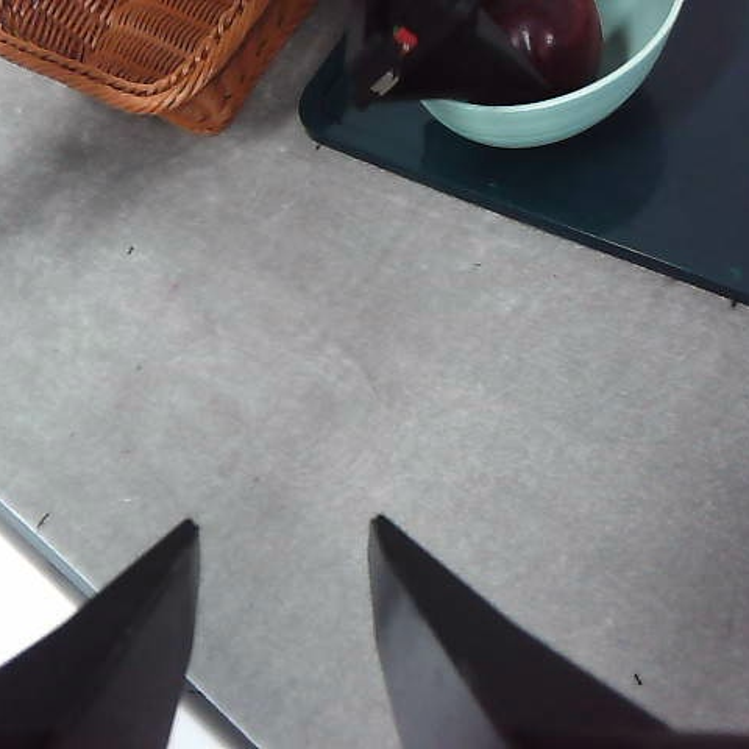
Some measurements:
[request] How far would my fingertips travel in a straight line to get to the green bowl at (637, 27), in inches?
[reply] 12.0
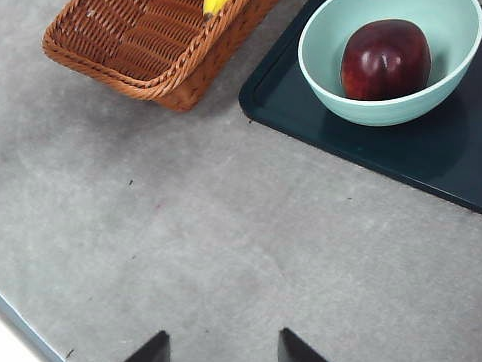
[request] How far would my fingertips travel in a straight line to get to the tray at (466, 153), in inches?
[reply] 10.6
